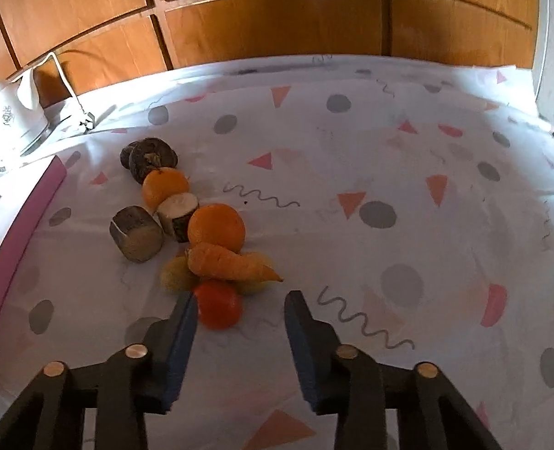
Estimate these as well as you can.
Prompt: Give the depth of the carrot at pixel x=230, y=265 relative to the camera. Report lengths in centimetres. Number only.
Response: 15.2

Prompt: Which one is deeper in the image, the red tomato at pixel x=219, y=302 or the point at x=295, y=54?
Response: point at x=295, y=54

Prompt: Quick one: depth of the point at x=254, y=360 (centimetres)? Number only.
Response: 14.4

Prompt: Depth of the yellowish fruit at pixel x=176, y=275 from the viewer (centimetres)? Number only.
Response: 16.4

